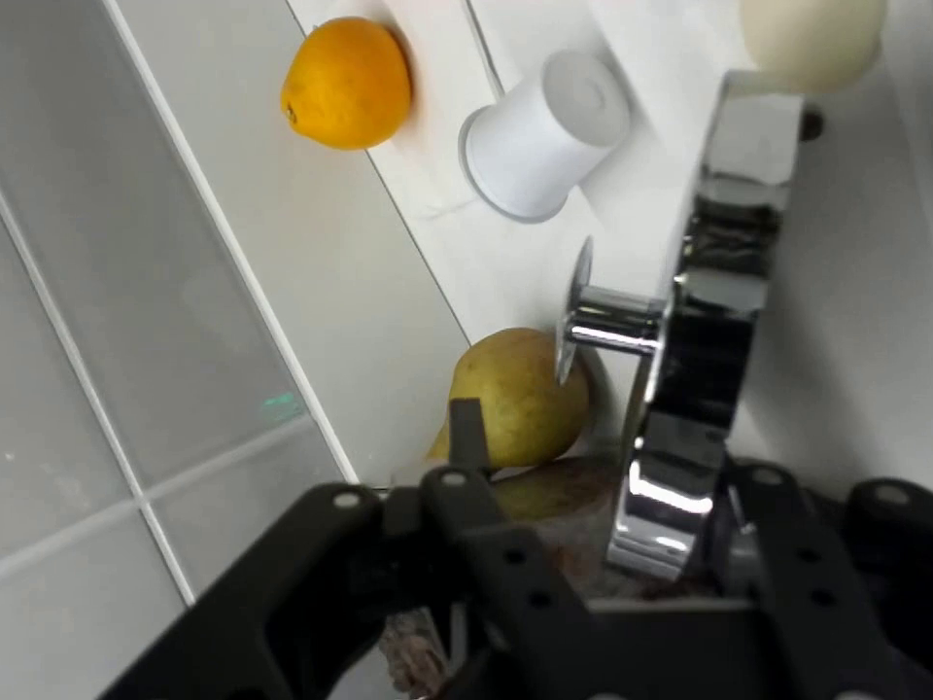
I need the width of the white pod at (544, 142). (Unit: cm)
Around 4.1 cm, I'd say.
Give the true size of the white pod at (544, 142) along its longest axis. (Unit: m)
Approximately 0.060 m.
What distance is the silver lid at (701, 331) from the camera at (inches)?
Estimated at 5.0 in.
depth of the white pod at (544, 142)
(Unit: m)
Roughly 0.240 m from the viewpoint.
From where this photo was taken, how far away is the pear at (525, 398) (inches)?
Maybe 12.5 in.
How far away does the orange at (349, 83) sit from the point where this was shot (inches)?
Roughly 13.4 in.
